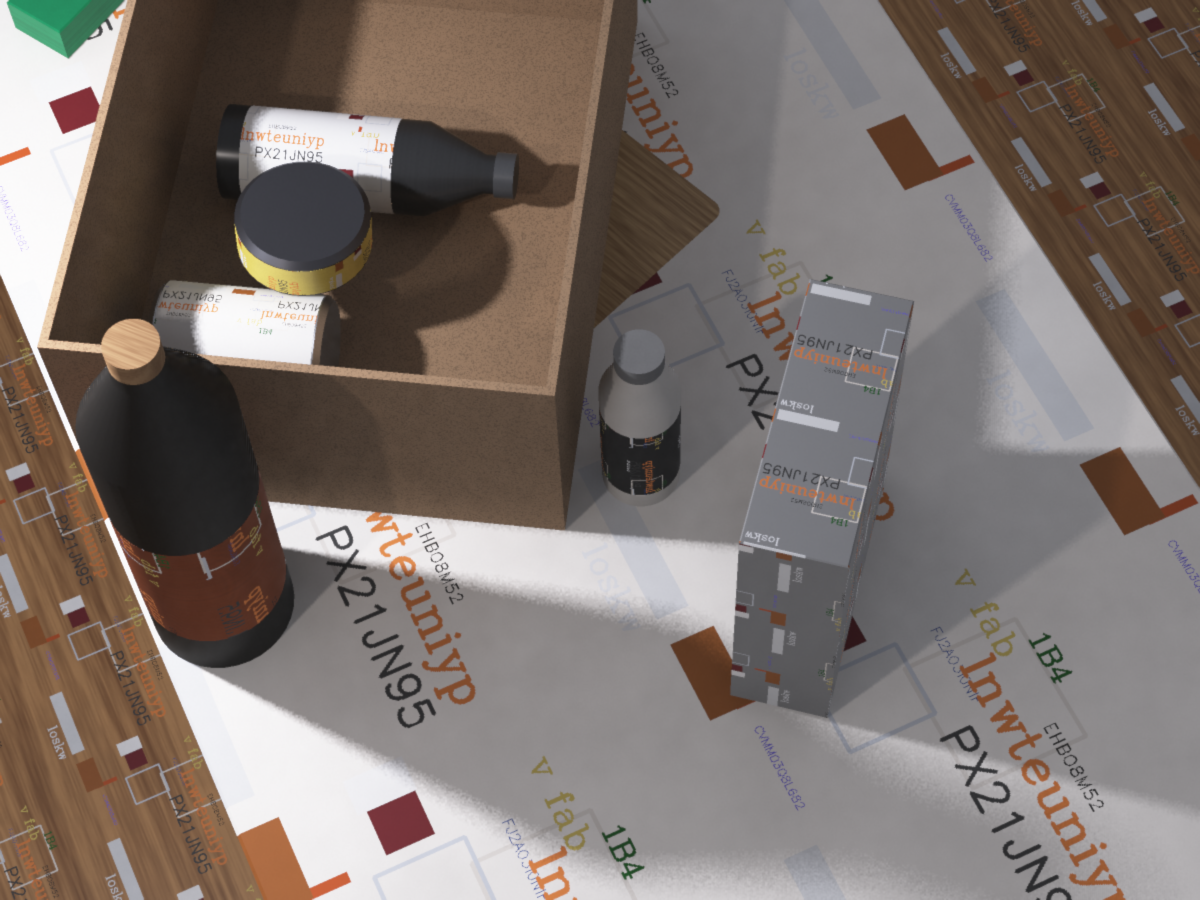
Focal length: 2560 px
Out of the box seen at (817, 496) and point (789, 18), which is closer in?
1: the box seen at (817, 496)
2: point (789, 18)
1
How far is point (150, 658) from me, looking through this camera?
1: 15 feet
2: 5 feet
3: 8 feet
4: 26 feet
3
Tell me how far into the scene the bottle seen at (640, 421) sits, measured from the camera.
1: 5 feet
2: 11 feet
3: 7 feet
1
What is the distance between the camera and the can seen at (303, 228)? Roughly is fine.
5 feet
